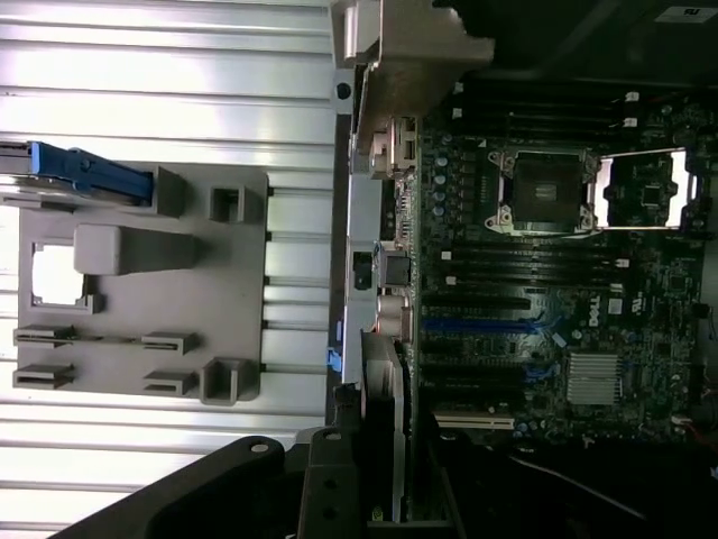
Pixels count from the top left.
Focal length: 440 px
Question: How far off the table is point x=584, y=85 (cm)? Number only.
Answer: 1.8

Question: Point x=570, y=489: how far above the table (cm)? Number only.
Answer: 30.8

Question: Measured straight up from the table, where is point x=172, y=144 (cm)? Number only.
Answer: 0.0

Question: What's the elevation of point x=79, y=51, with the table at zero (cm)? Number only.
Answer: 0.0

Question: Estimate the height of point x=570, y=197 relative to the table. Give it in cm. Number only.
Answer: 1.6

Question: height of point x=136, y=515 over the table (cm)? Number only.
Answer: 32.2

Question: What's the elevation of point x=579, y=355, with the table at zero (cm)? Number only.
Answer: 1.9

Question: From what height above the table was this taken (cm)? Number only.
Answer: 39.5

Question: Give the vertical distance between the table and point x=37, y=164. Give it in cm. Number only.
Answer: 16.5

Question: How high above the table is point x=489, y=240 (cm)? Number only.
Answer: 1.6

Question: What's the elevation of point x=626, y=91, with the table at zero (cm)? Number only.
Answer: 1.8

